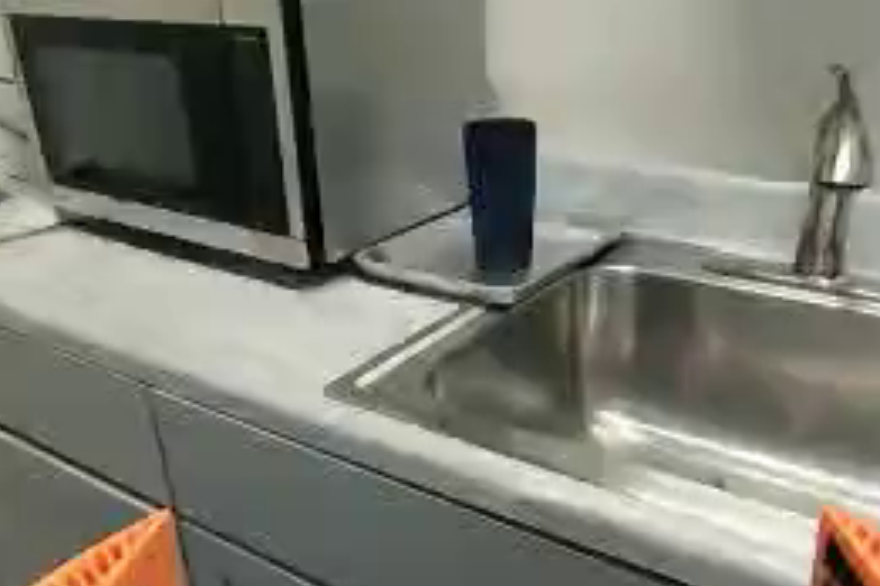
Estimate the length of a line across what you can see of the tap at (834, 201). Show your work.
Actual size ≈ 20.1 cm
Opposite edges: (822, 276), (854, 91)
Apparent size = √((854 - 822)² + (276 - 91)²) = 188 px
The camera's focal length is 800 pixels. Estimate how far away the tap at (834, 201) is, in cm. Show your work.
Distance from the camera = focal length · actual size / apparent size = 800 · 20.1 / 188 = 85.5 cm
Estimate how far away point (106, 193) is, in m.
1.052
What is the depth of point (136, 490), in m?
0.919
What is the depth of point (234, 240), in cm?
95.9
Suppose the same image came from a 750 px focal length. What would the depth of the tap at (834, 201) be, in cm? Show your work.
Distance from the camera = focal length · actual size / apparent size = 750 · 20.1 / 188 = 80.2 cm
